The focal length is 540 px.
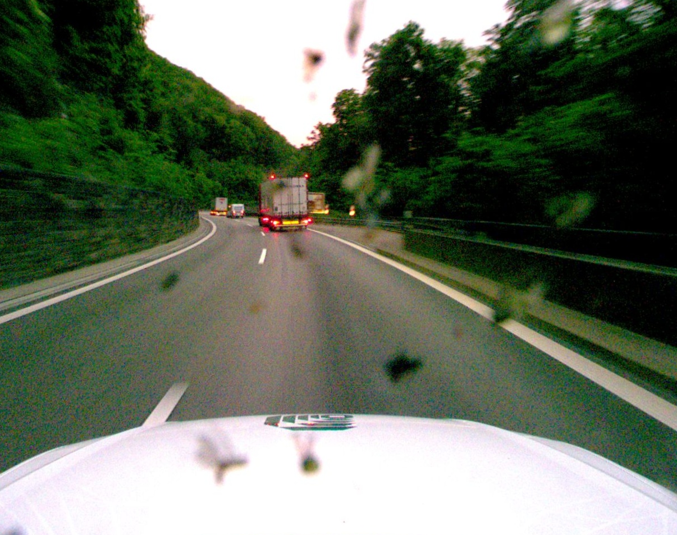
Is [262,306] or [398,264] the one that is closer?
[262,306]

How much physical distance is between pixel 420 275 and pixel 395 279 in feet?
2.85

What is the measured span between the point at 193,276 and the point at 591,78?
431 inches

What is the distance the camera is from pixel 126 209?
19.6 m

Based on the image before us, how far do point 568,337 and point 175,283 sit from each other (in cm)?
844

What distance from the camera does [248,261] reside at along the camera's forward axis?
1673 cm

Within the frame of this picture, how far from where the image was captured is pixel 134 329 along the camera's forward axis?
7247 mm

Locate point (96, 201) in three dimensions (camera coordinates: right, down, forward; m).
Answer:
(-7.51, -2.01, 16.30)

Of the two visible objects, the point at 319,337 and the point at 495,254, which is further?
the point at 495,254

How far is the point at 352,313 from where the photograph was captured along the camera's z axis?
8.15 metres

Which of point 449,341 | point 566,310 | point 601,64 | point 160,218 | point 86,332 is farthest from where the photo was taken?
point 160,218

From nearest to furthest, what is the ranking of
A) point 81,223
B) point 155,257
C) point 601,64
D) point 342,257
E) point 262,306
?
point 262,306 < point 601,64 < point 81,223 < point 342,257 < point 155,257

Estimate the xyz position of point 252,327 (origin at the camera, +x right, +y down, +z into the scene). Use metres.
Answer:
(-1.16, 0.76, 7.30)

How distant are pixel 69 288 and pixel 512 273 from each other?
893 centimetres

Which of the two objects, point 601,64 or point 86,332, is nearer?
point 86,332

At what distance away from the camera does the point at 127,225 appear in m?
19.6

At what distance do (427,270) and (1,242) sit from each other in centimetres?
920

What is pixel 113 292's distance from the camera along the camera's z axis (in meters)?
10.6

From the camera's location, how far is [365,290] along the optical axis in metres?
10.3

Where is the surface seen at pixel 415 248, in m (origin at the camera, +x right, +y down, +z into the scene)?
(2.33, -0.61, 16.86)

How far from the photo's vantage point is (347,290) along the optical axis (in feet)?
33.9

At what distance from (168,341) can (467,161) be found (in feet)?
88.5

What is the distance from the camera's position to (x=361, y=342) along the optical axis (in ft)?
21.0
